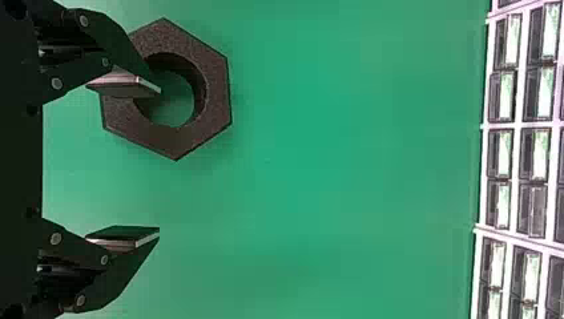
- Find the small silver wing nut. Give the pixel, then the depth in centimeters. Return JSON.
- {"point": null, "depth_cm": null}
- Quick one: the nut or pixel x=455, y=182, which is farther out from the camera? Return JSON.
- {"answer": "pixel x=455, y=182"}
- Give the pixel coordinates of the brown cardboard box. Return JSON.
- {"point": null}
